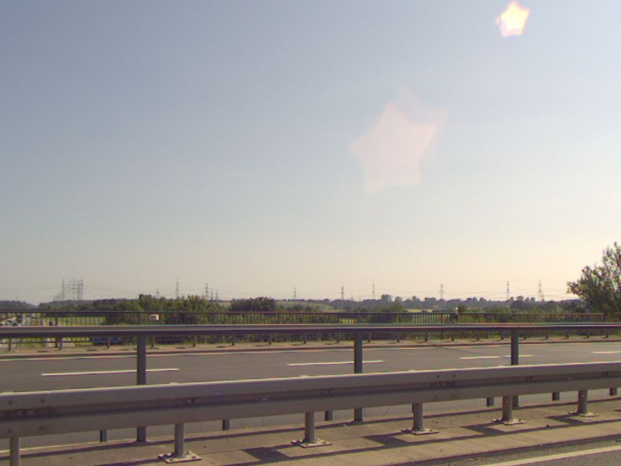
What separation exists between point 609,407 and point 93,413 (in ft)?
21.4

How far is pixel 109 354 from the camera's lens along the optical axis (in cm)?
1790

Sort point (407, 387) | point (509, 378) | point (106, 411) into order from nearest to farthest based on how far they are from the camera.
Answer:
point (106, 411), point (407, 387), point (509, 378)

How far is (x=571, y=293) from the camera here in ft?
138

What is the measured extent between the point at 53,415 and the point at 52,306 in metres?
16.2

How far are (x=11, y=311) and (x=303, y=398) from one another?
15793 millimetres

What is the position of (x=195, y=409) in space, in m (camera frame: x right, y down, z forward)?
(-0.93, 1.37, 5.60)

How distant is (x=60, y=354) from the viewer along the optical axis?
17749 millimetres

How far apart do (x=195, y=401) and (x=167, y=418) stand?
28 centimetres

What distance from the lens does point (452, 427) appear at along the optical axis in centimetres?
731

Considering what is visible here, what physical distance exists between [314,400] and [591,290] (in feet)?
126

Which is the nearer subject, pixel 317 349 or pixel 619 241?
pixel 317 349

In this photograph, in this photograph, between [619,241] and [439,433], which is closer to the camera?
[439,433]

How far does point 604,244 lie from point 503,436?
124 feet

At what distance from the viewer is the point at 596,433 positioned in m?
7.46

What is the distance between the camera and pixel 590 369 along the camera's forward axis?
8.40 m

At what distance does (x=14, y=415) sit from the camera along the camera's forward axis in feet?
16.1

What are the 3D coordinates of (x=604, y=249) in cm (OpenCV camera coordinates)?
(1710, 96, 4171)

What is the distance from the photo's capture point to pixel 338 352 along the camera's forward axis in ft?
64.7

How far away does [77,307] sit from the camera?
20.6m

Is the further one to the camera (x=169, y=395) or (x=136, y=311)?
(x=136, y=311)

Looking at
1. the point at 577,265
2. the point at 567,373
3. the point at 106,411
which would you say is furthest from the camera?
the point at 577,265

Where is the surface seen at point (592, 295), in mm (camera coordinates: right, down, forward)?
(15873, 3463, 40215)
